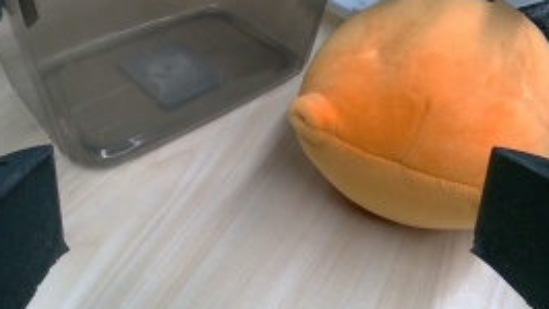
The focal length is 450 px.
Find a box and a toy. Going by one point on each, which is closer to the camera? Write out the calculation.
Box: at (150, 17), depth ≈ 21.7 cm
Toy: at (436, 110), depth ≈ 18.5 cm
Compare the depths: 18.5 < 21.7
Closer: toy
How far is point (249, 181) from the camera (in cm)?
26.6
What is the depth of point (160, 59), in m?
0.24
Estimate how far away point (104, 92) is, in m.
0.23
